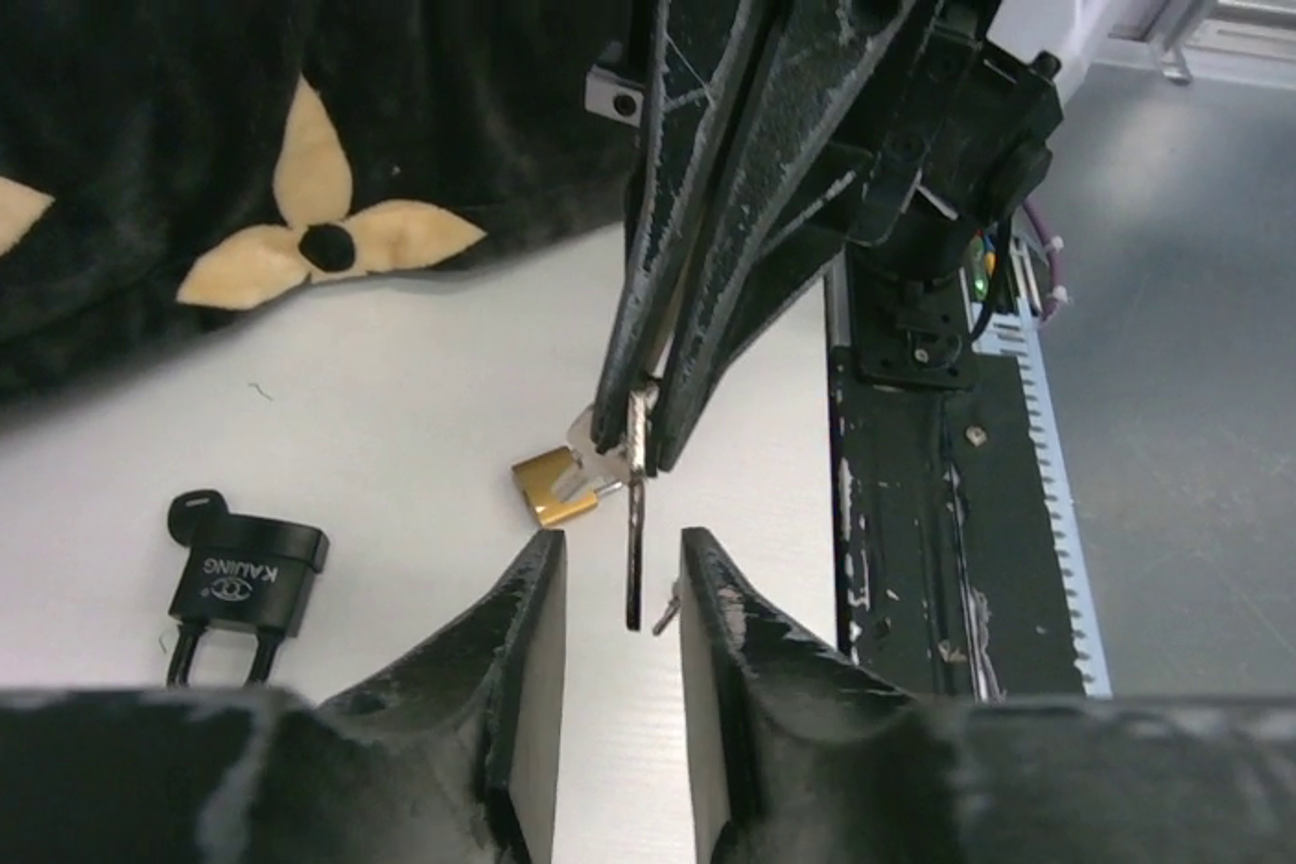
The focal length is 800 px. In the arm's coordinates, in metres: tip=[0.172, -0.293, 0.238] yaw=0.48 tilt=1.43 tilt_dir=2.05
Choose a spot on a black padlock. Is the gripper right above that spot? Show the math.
Black padlock: at (257, 557)
Going straight down, the gripper lands at: (605, 762)
Offset right in the picture ≈ -0.155 m
Offset up in the picture ≈ 0.079 m
Picture right, in the arm's axes = (cos(yaw), sin(yaw)) = (cos(0.48), sin(0.48)) = (0.887, 0.462)
Picture up, in the arm's axes = (-sin(yaw), cos(yaw)) = (-0.462, 0.887)
Move = offset right · picture right + offset up · picture up = -0.155 · (0.887, 0.462) + 0.079 · (-0.462, 0.887) = (-0.174, -0.002) m
Target = tip + move = (0.172, -0.293) + (-0.174, -0.002) = (-0.002, -0.295) m
Distance to move = √((-0.174)² + (-0.002)²) = 0.174 m
Lined up (within 0.02 m)? 0.174 ≥ 0.02, so no
